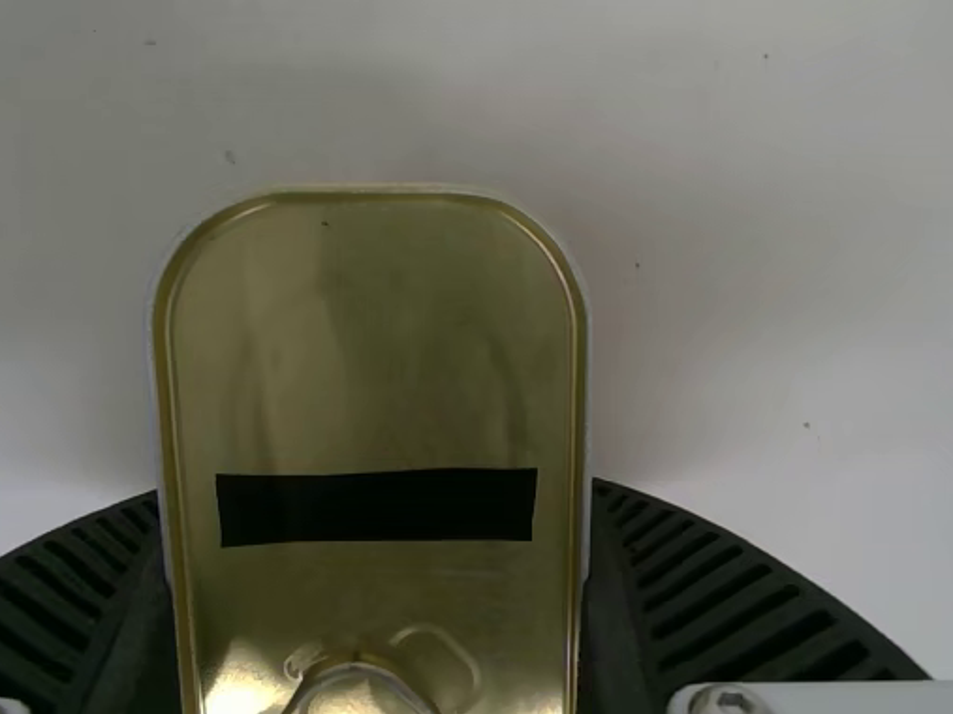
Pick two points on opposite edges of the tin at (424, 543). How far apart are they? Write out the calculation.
True span ≈ 5.6 cm
Edge pixels: (166, 550), (587, 540)
Span in pixels = √((587 − 166)² + (550 − 540)²) = 421 px
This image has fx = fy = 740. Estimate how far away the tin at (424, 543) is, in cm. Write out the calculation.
Depth = focal length × true span / span in pixels = 740 × 5.6 / 421 = 9.8 cm
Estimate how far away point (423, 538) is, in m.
0.102
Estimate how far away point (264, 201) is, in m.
0.085
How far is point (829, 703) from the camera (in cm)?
6.3
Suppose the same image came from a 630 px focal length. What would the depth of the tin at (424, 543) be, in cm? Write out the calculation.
Depth = focal length × true span / span in pixels = 630 × 5.6 / 421 = 8.4 cm
